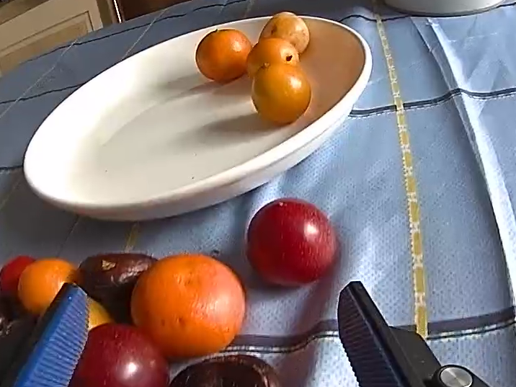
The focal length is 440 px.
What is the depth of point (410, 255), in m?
0.180
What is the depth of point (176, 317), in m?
0.158
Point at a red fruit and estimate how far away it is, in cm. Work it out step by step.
Position in the image: (290, 232)
Opposite edges: (246, 242), (336, 242)
Size in the image = 336 − 246 = 90 px
Real size ≈ 3.8 cm
Distance = focal length × real size / size in the image = 440 × 3.8 / 90 = 18.6 cm
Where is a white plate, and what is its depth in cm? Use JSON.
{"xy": [149, 141], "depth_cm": 32.7}
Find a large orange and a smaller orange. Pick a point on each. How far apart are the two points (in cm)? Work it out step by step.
Large orange: at (185, 300), depth ≈ 16.1 cm
Smaller orange: at (221, 53), depth ≈ 34.0 cm
Gap in the image plane ≈ 14.3 cm
Depth gap = 34.0 − 16.1 = 17.9 cm
Straight-line distance = √(gap in the image plane² + depth gap²) = √(14.3² + 17.9²) = 22.9 cm
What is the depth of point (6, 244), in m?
0.295
